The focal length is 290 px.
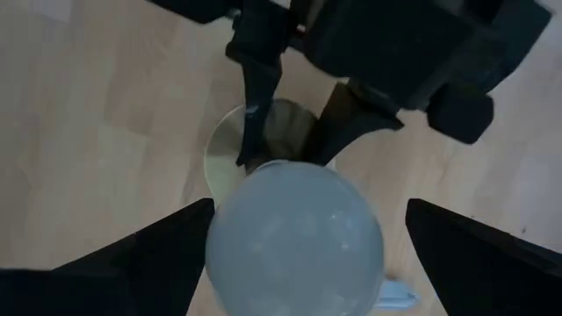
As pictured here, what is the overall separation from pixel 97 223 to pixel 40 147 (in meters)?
0.084

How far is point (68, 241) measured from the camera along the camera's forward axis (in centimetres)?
26.8

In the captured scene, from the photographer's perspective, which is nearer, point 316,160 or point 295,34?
point 295,34

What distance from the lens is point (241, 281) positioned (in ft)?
0.278

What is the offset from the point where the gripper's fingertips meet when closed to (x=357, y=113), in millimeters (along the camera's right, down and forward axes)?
(30, -43, 46)

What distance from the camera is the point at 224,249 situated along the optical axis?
0.088 metres

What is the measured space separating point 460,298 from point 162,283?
8.1 centimetres

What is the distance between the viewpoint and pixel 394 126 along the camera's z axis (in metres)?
0.156

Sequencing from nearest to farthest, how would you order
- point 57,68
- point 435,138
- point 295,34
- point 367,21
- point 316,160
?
point 367,21 → point 295,34 → point 316,160 → point 57,68 → point 435,138

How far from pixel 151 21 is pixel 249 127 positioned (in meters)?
0.165

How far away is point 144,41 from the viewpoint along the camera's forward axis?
0.253m

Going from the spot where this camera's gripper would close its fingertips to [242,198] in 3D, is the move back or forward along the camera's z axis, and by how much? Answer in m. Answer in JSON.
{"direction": "back", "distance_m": 0.018}

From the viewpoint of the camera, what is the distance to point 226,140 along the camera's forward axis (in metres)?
0.210

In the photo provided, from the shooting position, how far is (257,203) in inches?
3.46

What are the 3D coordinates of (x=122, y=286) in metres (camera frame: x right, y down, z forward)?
(-0.032, 0.026, 0.057)

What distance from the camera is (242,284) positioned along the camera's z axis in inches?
3.33

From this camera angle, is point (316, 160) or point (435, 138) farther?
point (435, 138)

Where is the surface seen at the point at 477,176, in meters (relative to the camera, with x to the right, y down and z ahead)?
(0.215, 0.019, 0.313)

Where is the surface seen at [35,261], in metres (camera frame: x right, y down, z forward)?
(-0.233, 0.096, 0.267)

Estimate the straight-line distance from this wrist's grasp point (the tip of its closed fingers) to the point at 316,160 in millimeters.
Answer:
71

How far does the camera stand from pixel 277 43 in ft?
0.445

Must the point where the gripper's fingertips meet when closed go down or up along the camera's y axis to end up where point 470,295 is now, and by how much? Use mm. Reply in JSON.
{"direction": "down", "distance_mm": 18}

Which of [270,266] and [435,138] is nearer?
[270,266]

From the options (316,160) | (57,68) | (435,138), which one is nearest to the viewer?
(316,160)

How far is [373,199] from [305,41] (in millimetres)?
242

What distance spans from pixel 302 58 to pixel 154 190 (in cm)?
19.0

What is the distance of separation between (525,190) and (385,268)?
0.185 metres
